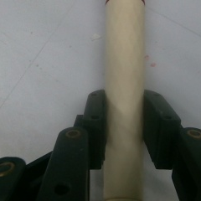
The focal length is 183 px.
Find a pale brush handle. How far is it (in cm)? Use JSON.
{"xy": [124, 84], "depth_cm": 8.6}
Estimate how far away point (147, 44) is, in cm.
11.9
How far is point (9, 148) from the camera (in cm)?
10.7
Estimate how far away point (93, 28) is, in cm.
12.0
